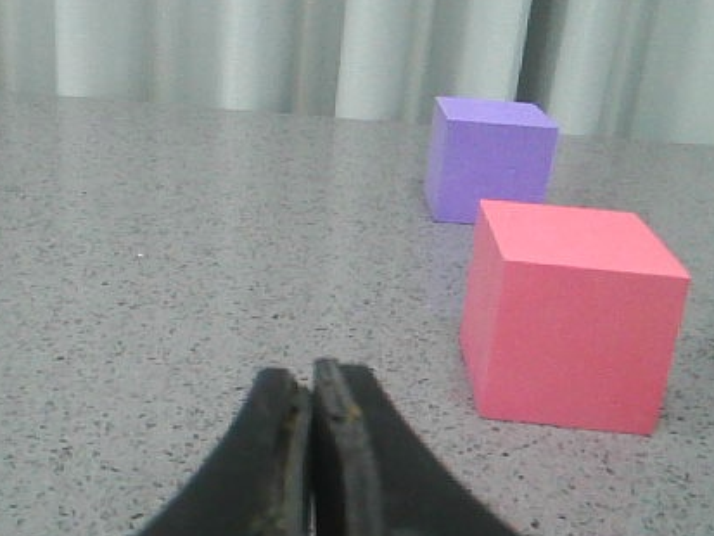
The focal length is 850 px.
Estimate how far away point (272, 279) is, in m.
0.390
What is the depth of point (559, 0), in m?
0.690
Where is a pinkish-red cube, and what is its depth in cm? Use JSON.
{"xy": [574, 294], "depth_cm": 27.6}
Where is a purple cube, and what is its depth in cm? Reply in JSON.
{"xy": [490, 146], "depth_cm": 46.6}
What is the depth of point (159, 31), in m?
0.705
